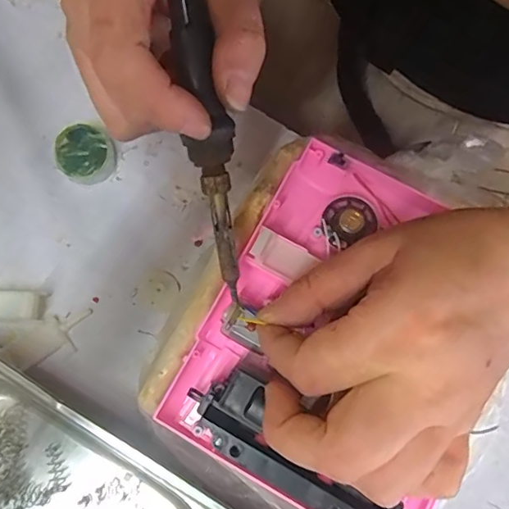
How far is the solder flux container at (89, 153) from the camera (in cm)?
29.6
